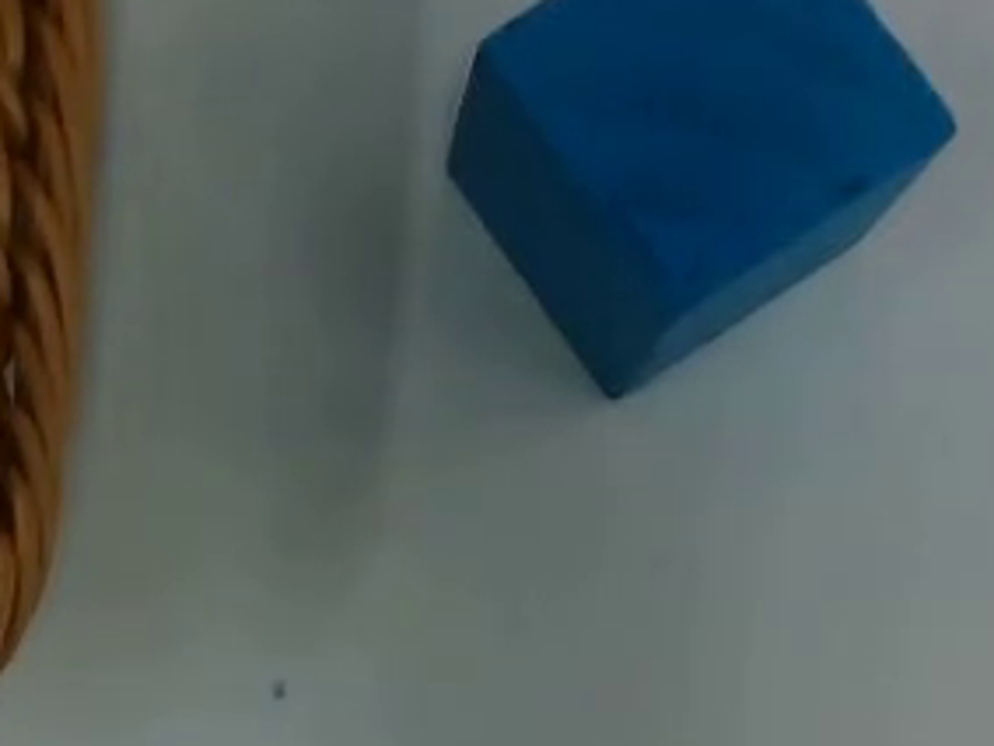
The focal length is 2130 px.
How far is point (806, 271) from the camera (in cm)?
34.2
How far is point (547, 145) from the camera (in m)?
0.308
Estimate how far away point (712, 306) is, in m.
0.315
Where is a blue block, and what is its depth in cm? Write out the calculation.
Pixel: (698, 124)
Edge pixels: (507, 256), (865, 4)
Span in the image = sqrt((865 - 507)**2 + (256 - 4)**2) = 438 px
Real span ~ 6.6 cm
Distance = focal length * real span / span in the image = 2130 * 6.6 / 438 = 32.1 cm
